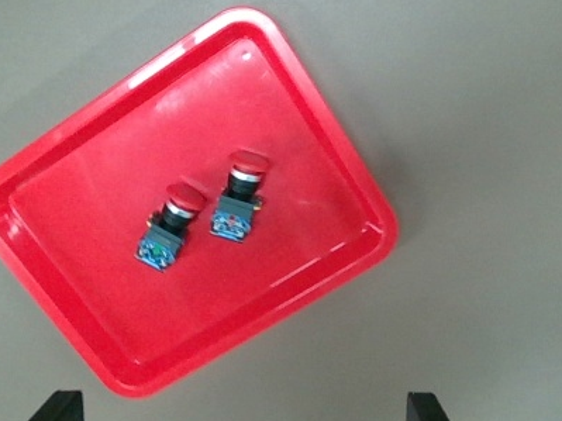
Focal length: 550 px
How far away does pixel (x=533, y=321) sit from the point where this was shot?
I'd say 55.5 cm.
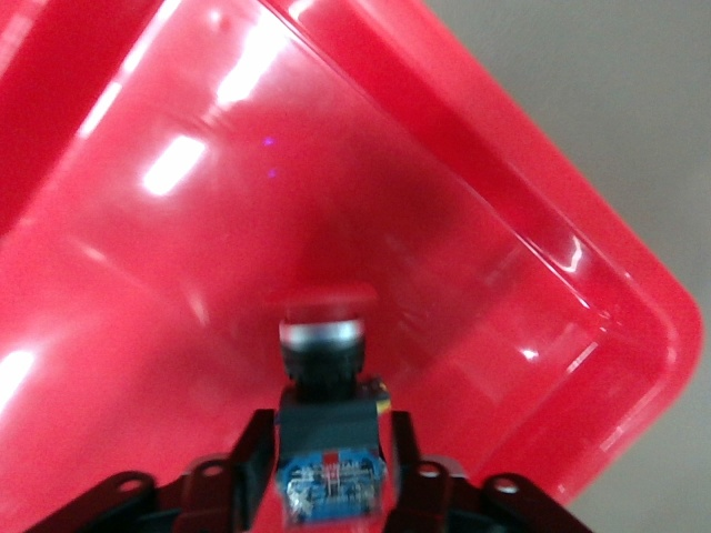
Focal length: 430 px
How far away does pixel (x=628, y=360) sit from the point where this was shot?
I'd say 18.6 cm.
